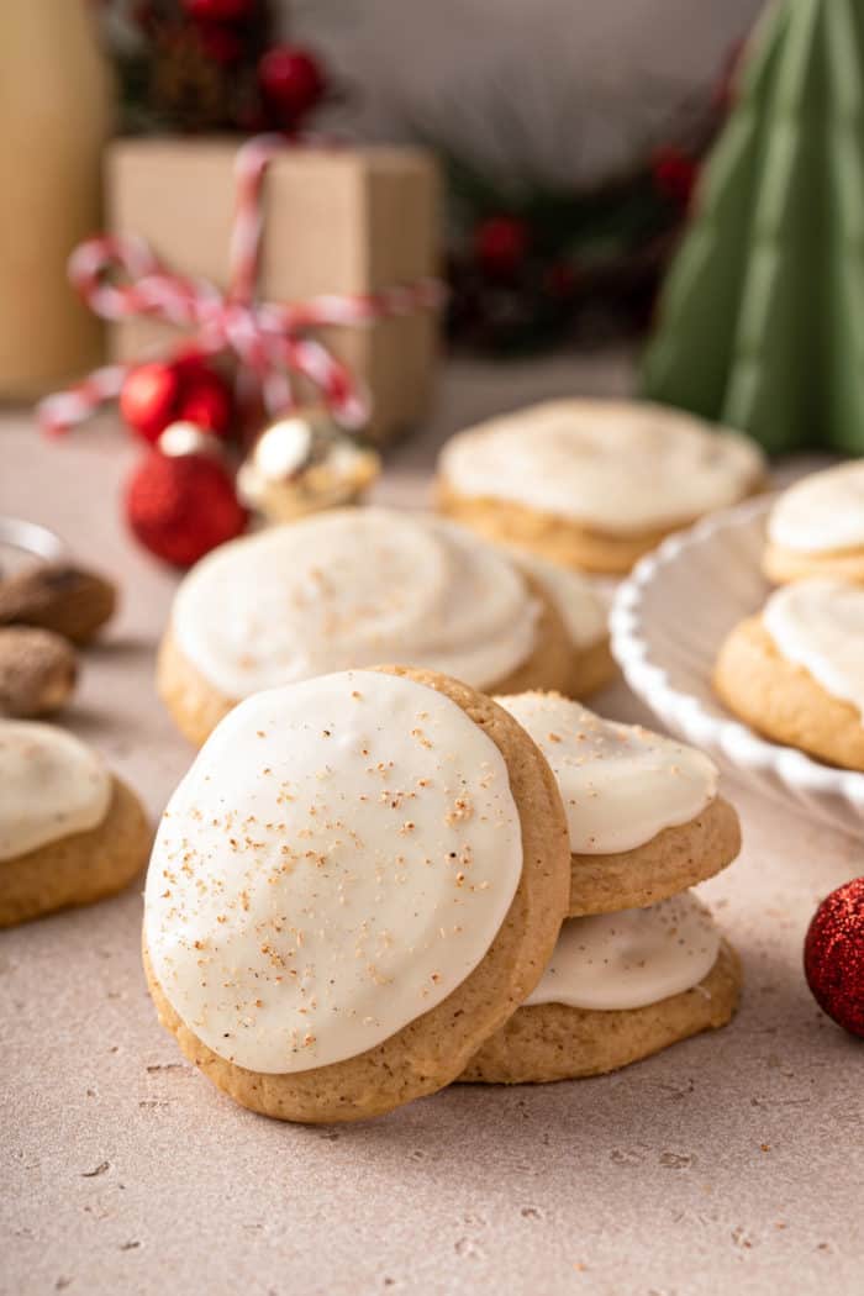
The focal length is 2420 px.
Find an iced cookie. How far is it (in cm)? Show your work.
Position in the image: (354, 893)
Opposite edges: (230, 1091), (474, 695)
Apparent size = sqrt((474 - 230)^2 + (1091 - 695)^2) = 465 px
True size: about 7.1 cm
Distance from the camera = focal length * true size / apparent size = 2420 * 7.1 / 465 = 37.0 cm
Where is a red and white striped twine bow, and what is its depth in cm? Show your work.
Position in the image: (228, 314)
Opposite edges: (84, 299), (438, 306)
Apparent size = sqrt((438 - 84)^2 + (306 - 299)^2) = 354 px
True size: about 9.1 cm
Distance from the camera = focal length * true size / apparent size = 2420 * 9.1 / 354 = 62.2 cm
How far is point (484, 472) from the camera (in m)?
0.568
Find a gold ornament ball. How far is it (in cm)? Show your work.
Position in the image: (305, 467)
Opposite edges: (237, 484), (374, 451)
Apparent size = sqrt((374 - 237)^2 + (484 - 451)^2) = 141 px
True size: about 3.2 cm
Distance from the camera = focal length * true size / apparent size = 2420 * 3.2 / 141 = 54.9 cm
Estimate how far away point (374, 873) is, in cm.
36.5
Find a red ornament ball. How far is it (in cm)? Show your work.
Position in the image: (183, 506)
Opposite edges: (127, 484), (242, 530)
Apparent size = sqrt((242 - 127)^2 + (530 - 484)^2) = 124 px
True size: about 2.8 cm
Distance from the camera = focal length * true size / apparent size = 2420 * 2.8 / 124 = 54.6 cm
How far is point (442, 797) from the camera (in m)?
0.369
